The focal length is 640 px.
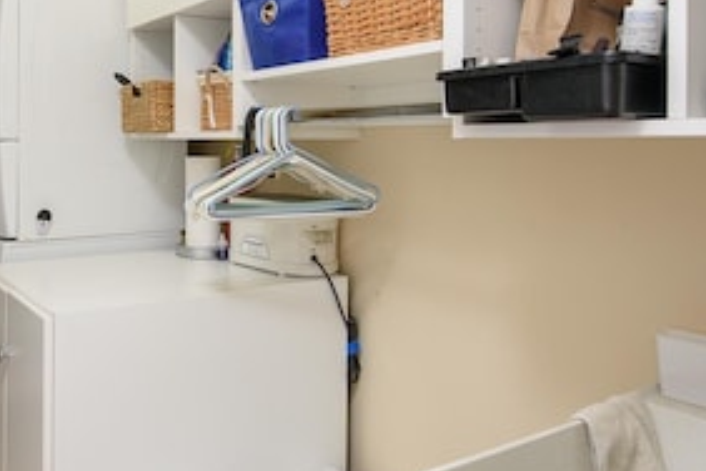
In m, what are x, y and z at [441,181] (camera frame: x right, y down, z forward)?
(0.20, -0.15, 1.72)

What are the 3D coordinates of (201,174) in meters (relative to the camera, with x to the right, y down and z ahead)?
(-0.52, -0.21, 2.11)

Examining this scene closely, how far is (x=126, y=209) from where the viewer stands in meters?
2.21

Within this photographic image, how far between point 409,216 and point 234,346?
22.7 inches

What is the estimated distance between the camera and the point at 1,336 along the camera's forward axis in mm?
1622

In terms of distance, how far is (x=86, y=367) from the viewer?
1.38 meters

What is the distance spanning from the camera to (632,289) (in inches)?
56.1

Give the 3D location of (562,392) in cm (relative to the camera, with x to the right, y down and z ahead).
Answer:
(39, 31, 155)

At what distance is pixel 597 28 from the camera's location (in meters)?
1.09

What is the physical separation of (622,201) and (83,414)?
1.20 metres

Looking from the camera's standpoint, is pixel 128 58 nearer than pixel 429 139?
No

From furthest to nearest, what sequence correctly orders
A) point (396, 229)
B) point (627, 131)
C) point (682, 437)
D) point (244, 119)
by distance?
1. point (396, 229)
2. point (244, 119)
3. point (682, 437)
4. point (627, 131)

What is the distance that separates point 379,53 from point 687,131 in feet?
1.66

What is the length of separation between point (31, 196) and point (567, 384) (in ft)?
5.27

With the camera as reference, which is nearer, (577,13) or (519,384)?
(577,13)

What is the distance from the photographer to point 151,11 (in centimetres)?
188

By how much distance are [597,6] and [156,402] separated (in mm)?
1205

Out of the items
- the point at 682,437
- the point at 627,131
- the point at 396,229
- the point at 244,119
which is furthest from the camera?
the point at 396,229

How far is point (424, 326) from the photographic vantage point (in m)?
1.79

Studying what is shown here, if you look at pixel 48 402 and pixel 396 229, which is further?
pixel 396 229

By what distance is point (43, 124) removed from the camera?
197 cm

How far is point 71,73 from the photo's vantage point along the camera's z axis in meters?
2.01

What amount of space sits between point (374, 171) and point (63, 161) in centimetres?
106
